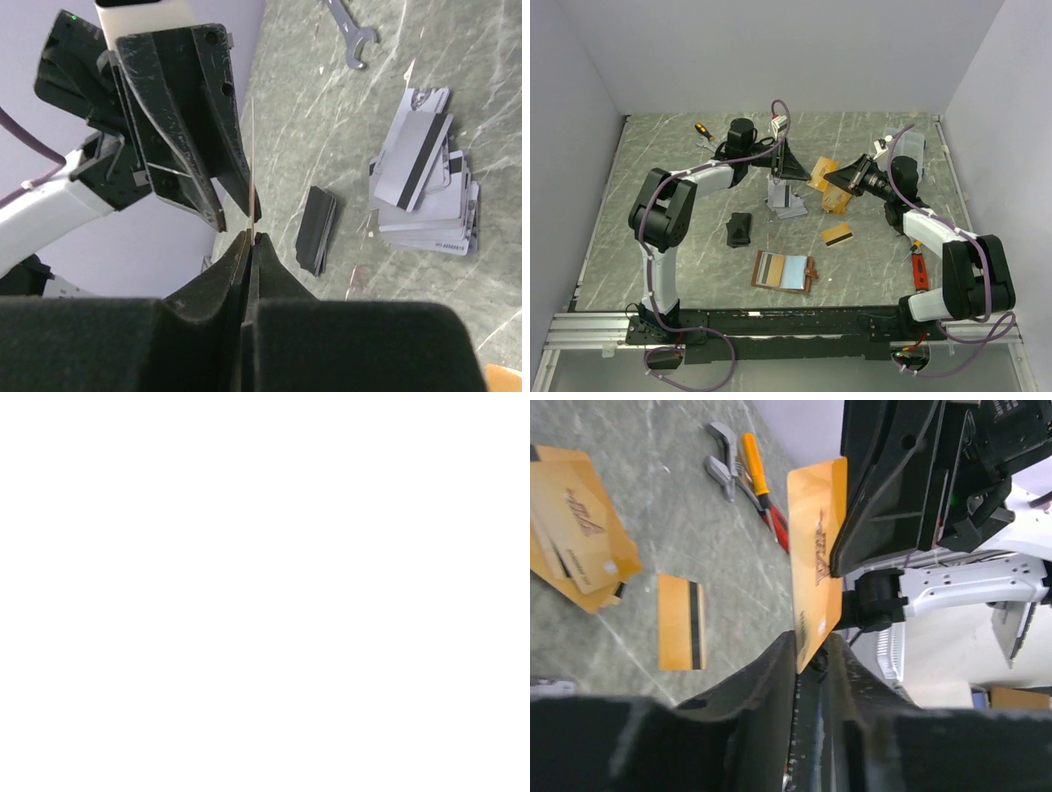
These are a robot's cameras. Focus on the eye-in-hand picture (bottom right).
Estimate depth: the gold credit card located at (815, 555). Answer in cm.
I'd estimate 15.0 centimeters.
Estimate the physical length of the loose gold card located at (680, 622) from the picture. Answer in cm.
8.6 centimeters end to end.
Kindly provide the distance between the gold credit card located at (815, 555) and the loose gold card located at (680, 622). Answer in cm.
21.9 centimeters or so.
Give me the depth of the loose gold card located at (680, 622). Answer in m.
It's roughly 0.322 meters from the lens.
